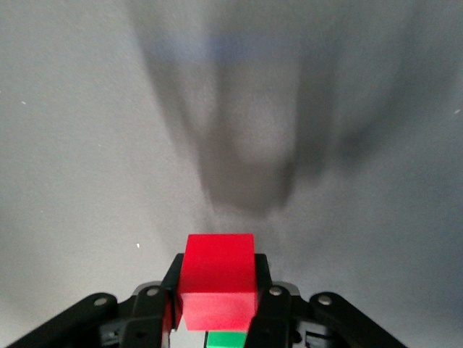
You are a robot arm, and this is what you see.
Query: how wide the red cube near <218, 288> is? Answer in a sentence.
Result: The red cube near <218, 288> is approximately 34 mm in width.
Query: Depth estimate for the red cube near <218, 288>, please. Answer in a sentence.
Result: From where the picture was taken, the red cube near <218, 288> is about 123 mm away.
